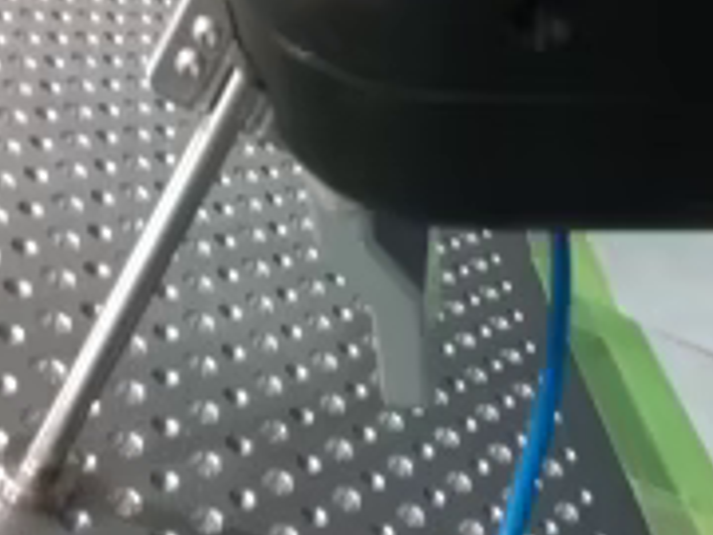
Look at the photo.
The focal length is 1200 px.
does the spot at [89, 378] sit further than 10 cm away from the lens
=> Yes.
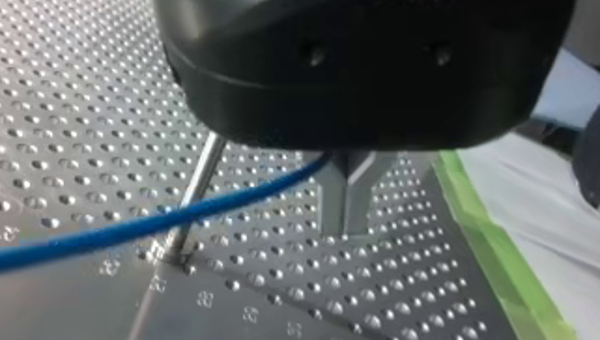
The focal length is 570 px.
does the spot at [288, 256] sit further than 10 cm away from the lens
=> Yes.
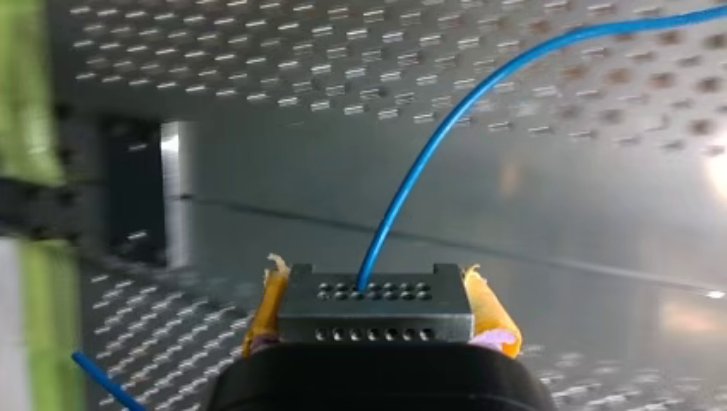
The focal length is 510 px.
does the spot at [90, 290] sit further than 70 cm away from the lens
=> No.
